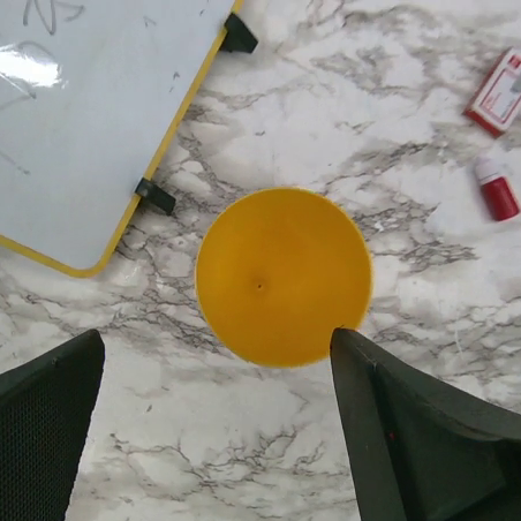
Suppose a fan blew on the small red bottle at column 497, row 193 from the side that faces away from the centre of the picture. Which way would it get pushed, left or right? Left
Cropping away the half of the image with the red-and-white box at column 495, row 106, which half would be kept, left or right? Left
